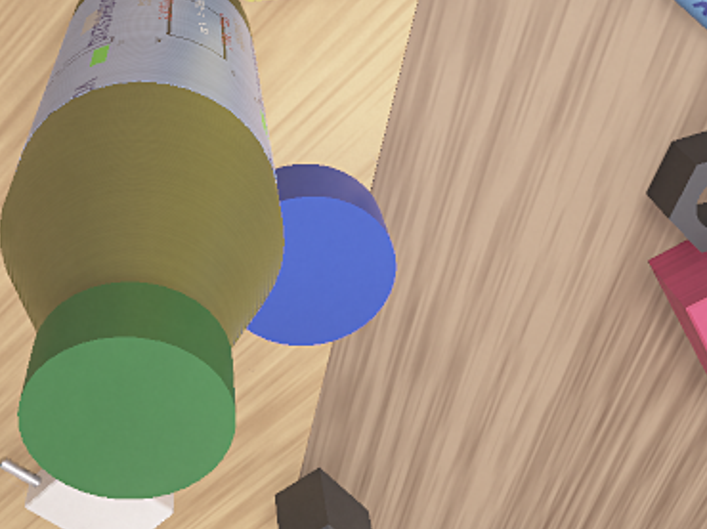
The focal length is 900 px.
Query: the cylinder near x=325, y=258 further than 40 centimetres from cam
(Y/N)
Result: N
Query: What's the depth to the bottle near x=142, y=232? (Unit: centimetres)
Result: 13.4 centimetres
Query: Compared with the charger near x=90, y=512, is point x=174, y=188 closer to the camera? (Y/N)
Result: Y
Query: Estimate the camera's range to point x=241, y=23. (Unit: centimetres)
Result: 22.8 centimetres
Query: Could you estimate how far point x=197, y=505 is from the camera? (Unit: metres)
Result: 0.350 metres
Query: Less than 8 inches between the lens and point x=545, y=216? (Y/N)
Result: N
